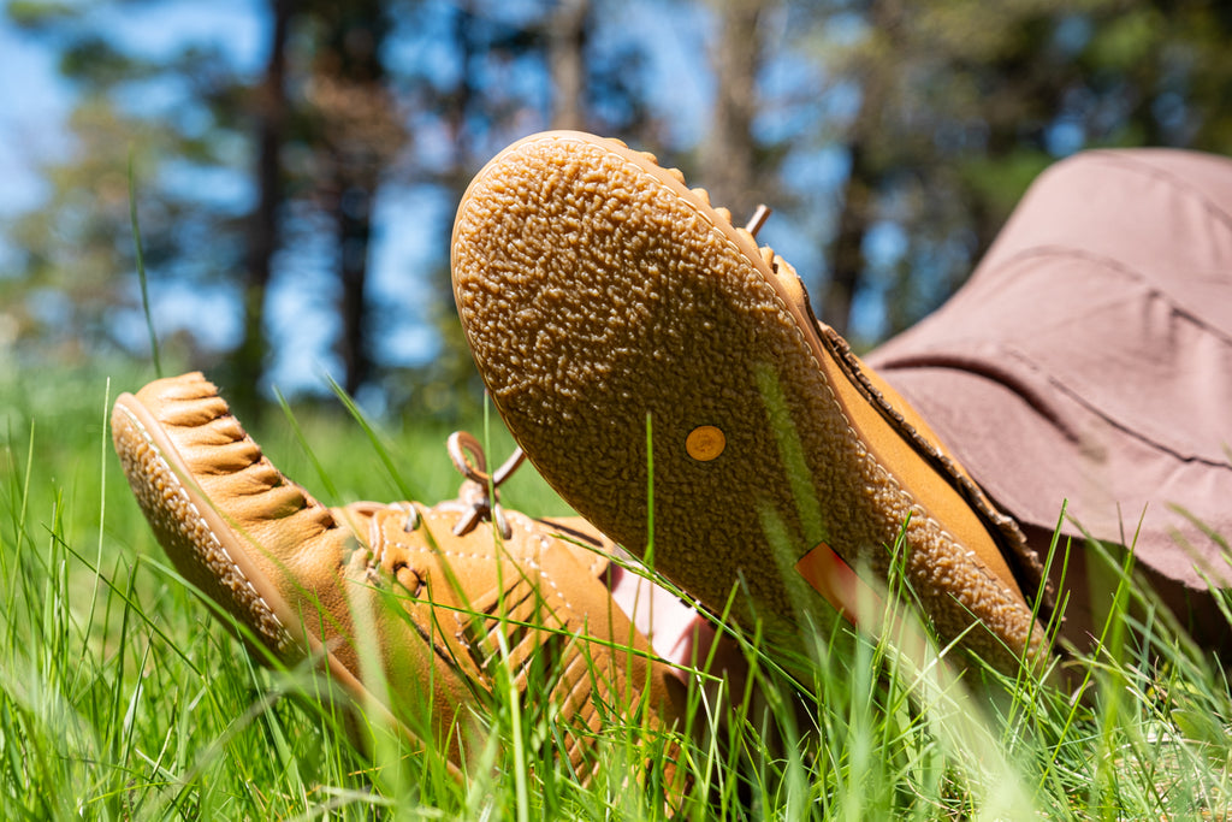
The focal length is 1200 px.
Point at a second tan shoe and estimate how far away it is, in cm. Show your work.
Pixel: (714, 398)
Edges: (467, 191), (1019, 655)
Size in pixels = sqrt((1019 - 467)^2 + (655 - 191)^2) = 721 px
Physical size ≈ 22.5 cm
Depth = focal length * physical size / size in pixels = 1200 * 22.5 / 721 = 37.4 cm
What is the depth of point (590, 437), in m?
0.374
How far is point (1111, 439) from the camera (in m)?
0.514
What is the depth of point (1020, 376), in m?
0.544
